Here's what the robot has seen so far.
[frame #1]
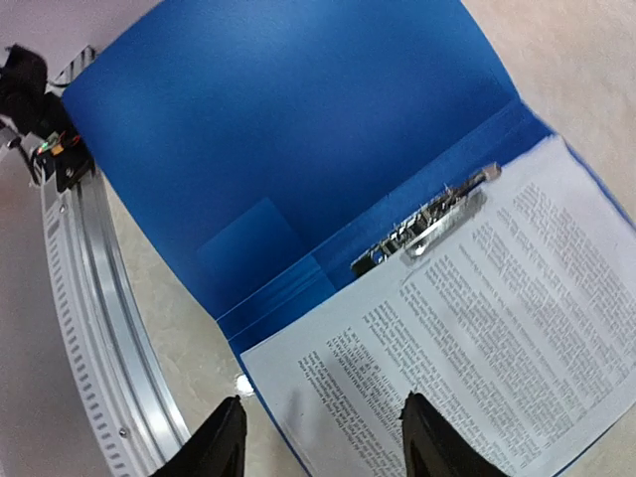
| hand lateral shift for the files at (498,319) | right by 12 centimetres |
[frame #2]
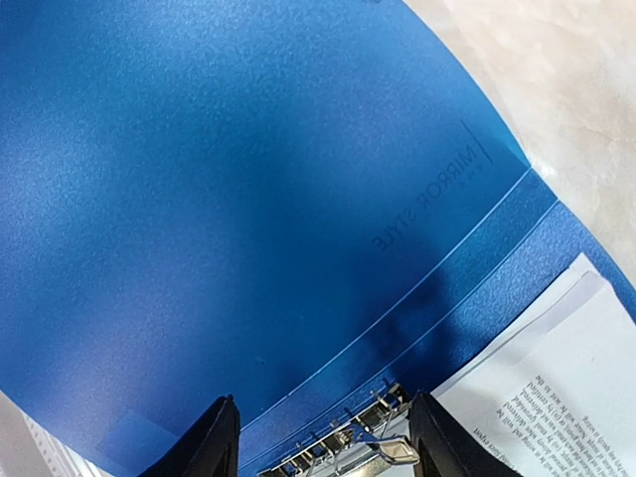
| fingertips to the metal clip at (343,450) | 6 centimetres |
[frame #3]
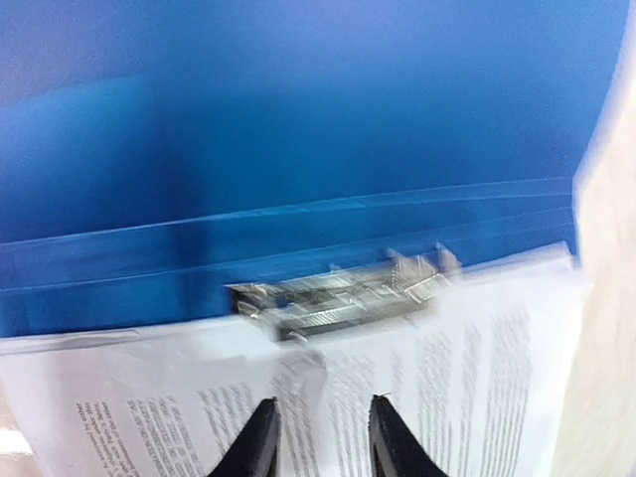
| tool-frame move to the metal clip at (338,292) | right by 1 centimetre, up by 1 centimetre, forward by 5 centimetres |
